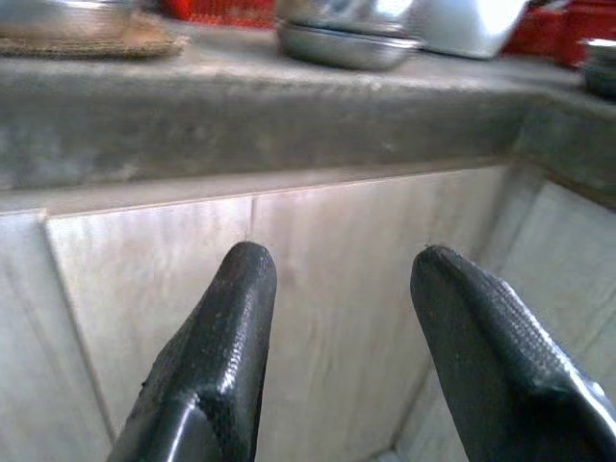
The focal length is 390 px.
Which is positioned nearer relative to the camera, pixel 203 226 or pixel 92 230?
pixel 92 230

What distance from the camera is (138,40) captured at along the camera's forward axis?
281mm

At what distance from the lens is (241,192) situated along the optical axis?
330mm

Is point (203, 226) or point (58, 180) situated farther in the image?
point (203, 226)

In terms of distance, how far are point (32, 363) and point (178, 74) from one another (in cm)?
26.9

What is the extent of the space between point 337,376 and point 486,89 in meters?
0.422

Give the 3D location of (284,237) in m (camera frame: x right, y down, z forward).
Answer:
(-0.023, 0.010, 0.375)

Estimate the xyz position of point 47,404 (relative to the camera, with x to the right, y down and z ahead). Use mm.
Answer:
(-242, 165, 362)

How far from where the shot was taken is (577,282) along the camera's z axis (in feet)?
1.503

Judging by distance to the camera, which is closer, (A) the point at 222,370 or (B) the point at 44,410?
(A) the point at 222,370

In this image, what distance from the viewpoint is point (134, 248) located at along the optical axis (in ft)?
1.017

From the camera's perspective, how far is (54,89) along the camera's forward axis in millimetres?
235

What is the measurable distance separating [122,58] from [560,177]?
0.455m

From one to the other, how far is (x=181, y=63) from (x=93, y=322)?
8.83 inches

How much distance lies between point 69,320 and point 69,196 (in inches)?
4.48

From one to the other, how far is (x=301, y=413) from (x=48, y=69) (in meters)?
0.530

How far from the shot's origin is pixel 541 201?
476mm

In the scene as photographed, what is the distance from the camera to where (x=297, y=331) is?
0.466 m

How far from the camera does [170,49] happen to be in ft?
0.932

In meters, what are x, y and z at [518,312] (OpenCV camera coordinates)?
(0.037, 0.015, 0.069)

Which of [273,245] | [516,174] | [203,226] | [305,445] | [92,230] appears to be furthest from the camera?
[305,445]

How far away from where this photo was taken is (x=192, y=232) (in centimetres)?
32.6

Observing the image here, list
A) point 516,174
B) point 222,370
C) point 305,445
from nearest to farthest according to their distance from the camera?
1. point 222,370
2. point 516,174
3. point 305,445
